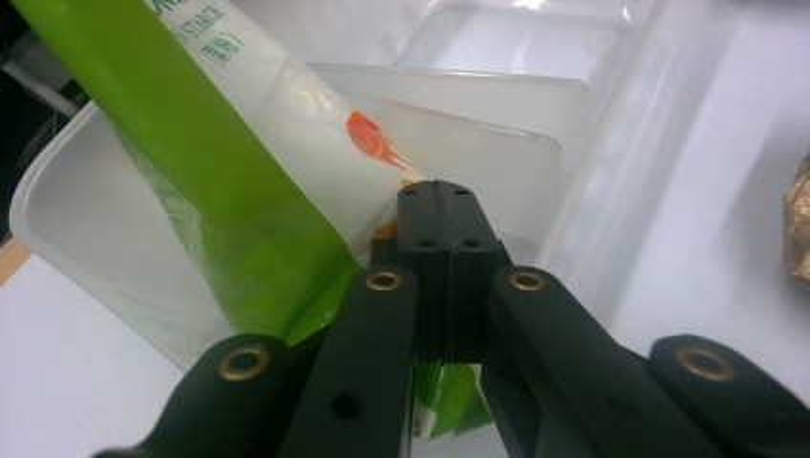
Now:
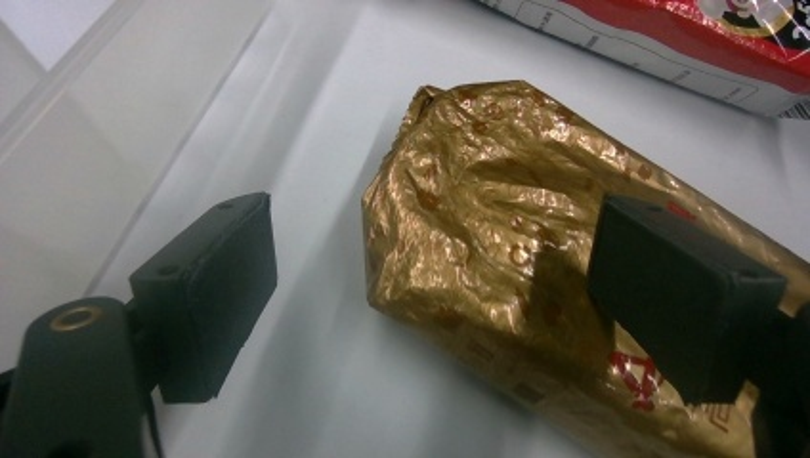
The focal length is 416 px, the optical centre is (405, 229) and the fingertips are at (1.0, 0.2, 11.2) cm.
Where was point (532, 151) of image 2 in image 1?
out of view
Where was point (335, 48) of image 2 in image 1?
[712, 66]
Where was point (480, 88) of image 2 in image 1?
out of view
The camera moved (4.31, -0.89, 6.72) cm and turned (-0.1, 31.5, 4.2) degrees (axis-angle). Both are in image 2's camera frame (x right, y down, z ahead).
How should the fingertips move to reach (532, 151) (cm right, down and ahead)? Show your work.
In image 1: out of view, so can't triangulate
Depth ≈ 11.9 cm
Right of the camera = (x - centre x) × depth / focal length = (532 - 405) × 11.9 / 416 = 3.6 cm
Down from the camera = (y - centre y) × depth / focal length = (151 - 229) × 11.9 / 416 = -2.2 cm
From the fingertips = (right, down, depth) - fingertips = (3.6, -2.2, 11.9) - (1.0, 0.2, 11.2) = (2.6, -2.4, 0.7) cm
Is that point where the fingertips would close? no
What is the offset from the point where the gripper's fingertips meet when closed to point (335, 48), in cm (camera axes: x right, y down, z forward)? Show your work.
In image 1: (712, 66)
Lens distortion: small
With the camera's turn undone = (712, 66) rotated by (0.1, -31.5, -4.2) degrees = (431, 85)
Disparity in x = 431 - 335 = 96 px
Pixels from centre = 431 - 405 = 26 px
Depth = (focal length × move right - pixels from centre × move ahead) / disparity = (416 × 4.31 - 26 × 6.72) / 96 = (1792.96 - 174.72) / 96 = 1618.24 / 96 = 16.9 cm
Right of the camera = (x - centre x) × depth / focal length = (335 - 405) × 16.9 / 416 = -2.8 cm
Down from the camera = (y - centre y) × depth / focal length = (48 - 229) × 16.9 / 416 = -7.4 cm
From the fingertips = (right, down, depth) - fingertips = (-2.8, -7.4, 16.9) - (1.0, 0.2, 11.2) = (-3.8, -7.6, 5.7) cm
Is that point where the fingertips would close? no
